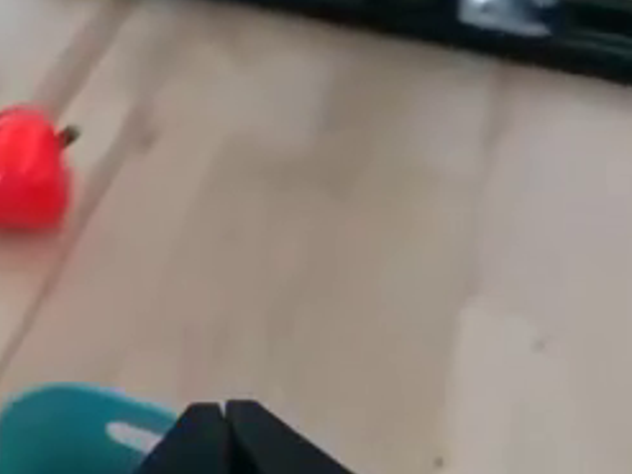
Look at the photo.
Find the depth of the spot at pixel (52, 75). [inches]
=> Estimated at 20.3 inches.
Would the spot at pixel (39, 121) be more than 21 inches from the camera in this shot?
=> nope
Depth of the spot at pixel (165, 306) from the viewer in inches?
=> 15.9 inches.
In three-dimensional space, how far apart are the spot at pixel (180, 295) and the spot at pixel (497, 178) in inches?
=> Around 8.3 inches, point to point.
